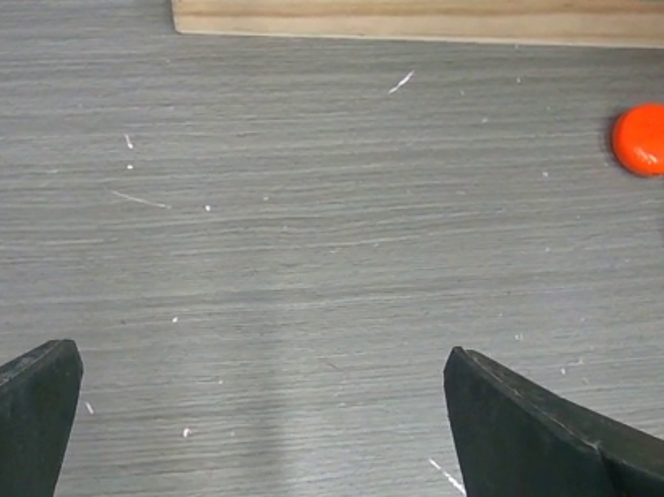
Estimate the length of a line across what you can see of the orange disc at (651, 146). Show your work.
Real size ~ 4.7 cm
Opposite edges: (651, 104), (651, 174)
Apparent size = 174 - 104 = 70 px
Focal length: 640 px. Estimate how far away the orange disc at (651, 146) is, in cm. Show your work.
Distance = focal length * real size / apparent size = 640 * 4.7 / 70 = 43.0 cm
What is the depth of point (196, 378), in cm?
36.7
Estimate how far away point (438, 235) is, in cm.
40.1
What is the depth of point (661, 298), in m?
0.403
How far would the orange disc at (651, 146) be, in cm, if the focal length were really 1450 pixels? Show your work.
Distance = focal length * real size / apparent size = 1450 * 4.7 / 70 = 97.4 cm
